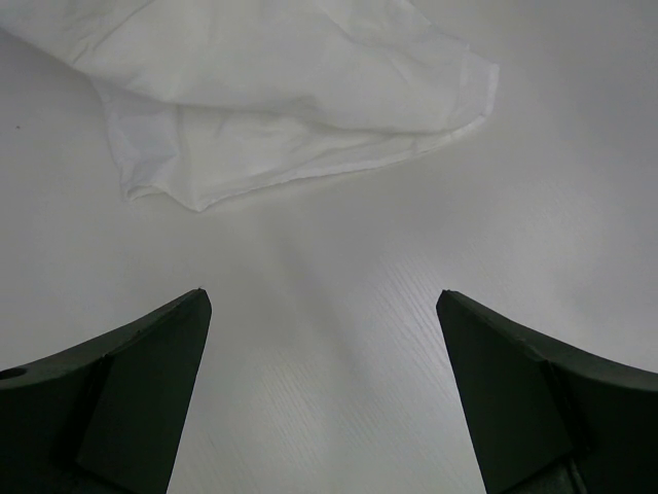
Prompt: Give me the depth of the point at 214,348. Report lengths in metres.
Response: 0.348 metres

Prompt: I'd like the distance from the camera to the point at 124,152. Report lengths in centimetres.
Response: 37.1 centimetres

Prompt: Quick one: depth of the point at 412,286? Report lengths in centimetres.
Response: 34.7 centimetres

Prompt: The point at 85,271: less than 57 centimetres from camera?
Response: yes

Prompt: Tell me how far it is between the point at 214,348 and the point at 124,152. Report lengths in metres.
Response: 0.199 metres

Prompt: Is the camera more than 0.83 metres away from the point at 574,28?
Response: no

